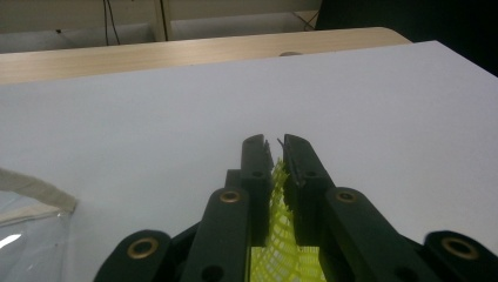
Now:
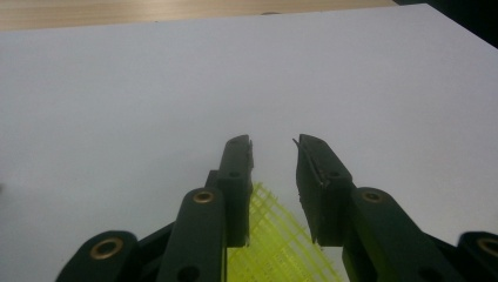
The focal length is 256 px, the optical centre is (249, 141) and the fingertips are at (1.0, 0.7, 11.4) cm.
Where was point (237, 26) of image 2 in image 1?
[260, 67]
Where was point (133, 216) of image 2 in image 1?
[174, 220]
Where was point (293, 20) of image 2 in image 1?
[309, 59]
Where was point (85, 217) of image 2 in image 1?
[137, 225]
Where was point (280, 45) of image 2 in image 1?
[297, 82]
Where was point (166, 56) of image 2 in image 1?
[199, 95]
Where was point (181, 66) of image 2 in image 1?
[212, 102]
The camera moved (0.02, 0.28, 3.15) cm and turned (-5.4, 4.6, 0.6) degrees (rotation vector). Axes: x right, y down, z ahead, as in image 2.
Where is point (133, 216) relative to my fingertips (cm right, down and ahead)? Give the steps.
In image 1: (174, 220)
Lens distortion: small
Corrected for the turn = (174, 220) rotated by (5.4, -4.6, -0.6) degrees = (154, 197)
Disparity in x = 154 - 133 = 21 px
Pixels from centre = 154 - 249 = -95 px
Depth = (focal length * move right - pixels from centre * move ahead) / disparity = (256 * 0.02 - (-95) * 3.15) / 21 = (5.12 - (-299.25)) / 21 = 304.37 / 21 = 14.5 cm
Right of the camera = (x - centre x) * depth / focal length = (133 - 249) * 14.5 / 256 = -6.6 cm
Down from the camera = (y - centre y) * depth / focal length = (216 - 141) * 14.5 / 256 = 4.2 cm
From the fingertips = (right, down, depth) - fingertips = (-6.6, 4.2, 14.5) - (1.0, 0.7, 11.4) = (-7.6, 3.5, 3.1) cm
Is that point where the fingertips would close? no
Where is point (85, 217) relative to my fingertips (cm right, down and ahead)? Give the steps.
In image 1: (137, 225)
Lens distortion: small
Corrected for the turn = (137, 225) rotated by (5.4, -4.6, -0.6) degrees = (116, 203)
Disparity in x = 116 - 85 = 31 px
Pixels from centre = 116 - 249 = -133 px
Depth = (focal length * move right - pixels from centre * move ahead) / disparity = (256 * 0.02 - (-133) * 3.15) / 31 = (5.12 - (-418.95)) / 31 = 424.07 / 31 = 13.7 cm
Right of the camera = (x - centre x) * depth / focal length = (85 - 249) * 13.7 / 256 = -8.8 cm
Down from the camera = (y - centre y) * depth / focal length = (217 - 141) * 13.7 / 256 = 4.1 cm
From the fingertips = (right, down, depth) - fingertips = (-8.8, 4.1, 13.7) - (1.0, 0.7, 11.4) = (-9.8, 3.4, 2.3) cm
Is that point where the fingertips would close? no
